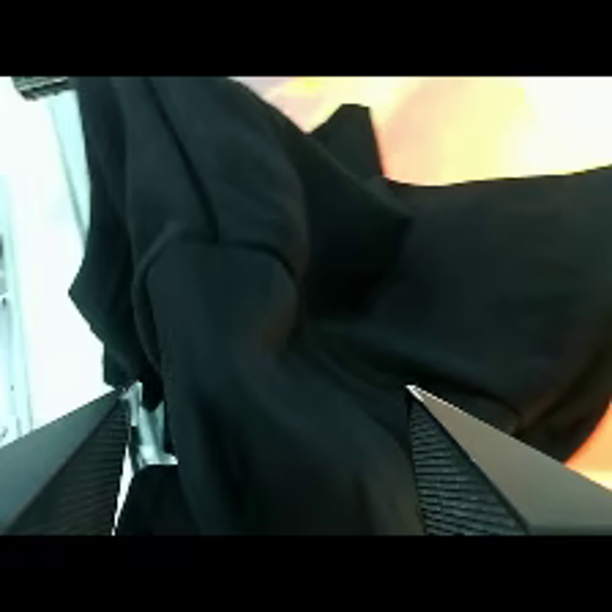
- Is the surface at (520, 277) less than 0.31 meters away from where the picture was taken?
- no
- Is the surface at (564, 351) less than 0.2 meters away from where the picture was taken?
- no
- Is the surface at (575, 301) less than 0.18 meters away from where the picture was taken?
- no
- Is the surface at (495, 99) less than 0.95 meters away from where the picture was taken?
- yes
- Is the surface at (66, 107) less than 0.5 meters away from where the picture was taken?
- no
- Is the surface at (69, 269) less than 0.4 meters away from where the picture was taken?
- no
